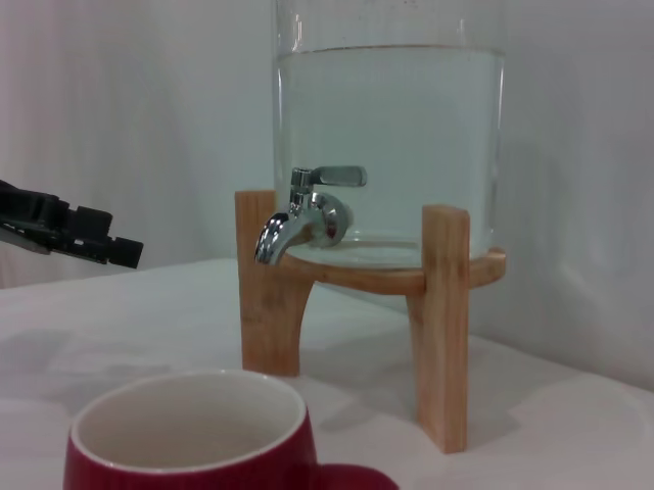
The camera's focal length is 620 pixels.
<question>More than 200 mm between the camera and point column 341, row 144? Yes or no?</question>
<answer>yes</answer>
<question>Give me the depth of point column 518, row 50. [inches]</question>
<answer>I'd estimate 19.4 in.</answer>
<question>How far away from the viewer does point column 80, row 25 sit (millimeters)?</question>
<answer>It's about 1101 mm away.</answer>
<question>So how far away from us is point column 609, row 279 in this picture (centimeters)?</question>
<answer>It's roughly 46.4 cm from the lens.</answer>
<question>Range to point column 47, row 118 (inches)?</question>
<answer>It's 50.5 in away.</answer>
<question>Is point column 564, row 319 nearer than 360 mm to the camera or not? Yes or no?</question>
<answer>no</answer>
